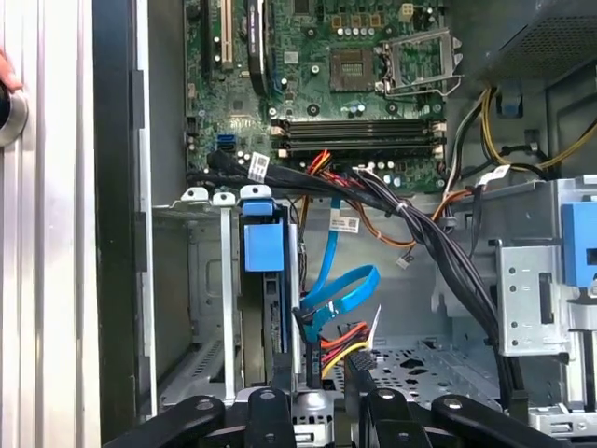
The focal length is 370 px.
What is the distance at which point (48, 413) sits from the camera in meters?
0.362

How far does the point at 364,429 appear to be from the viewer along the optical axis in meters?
0.109

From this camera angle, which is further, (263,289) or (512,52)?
(512,52)

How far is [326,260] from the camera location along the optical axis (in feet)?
1.000

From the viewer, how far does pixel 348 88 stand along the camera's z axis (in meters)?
0.349

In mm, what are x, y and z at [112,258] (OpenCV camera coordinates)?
(-94, 15, 189)

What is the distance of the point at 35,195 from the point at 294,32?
30.1 cm

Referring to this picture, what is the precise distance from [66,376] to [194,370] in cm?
19.0

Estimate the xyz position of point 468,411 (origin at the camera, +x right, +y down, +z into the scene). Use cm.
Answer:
(4.8, 5.1, 10.2)

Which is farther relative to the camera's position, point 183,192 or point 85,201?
point 85,201

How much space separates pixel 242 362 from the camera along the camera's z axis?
210 mm

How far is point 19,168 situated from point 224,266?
0.295 meters

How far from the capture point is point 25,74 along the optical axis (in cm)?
36.7

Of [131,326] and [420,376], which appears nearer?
[131,326]

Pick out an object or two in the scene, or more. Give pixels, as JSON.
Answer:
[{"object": "blue wire", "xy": [342, 284]}]

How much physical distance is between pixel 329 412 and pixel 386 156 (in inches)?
9.02

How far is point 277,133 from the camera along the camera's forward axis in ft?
1.085

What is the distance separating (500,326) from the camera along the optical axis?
0.684ft
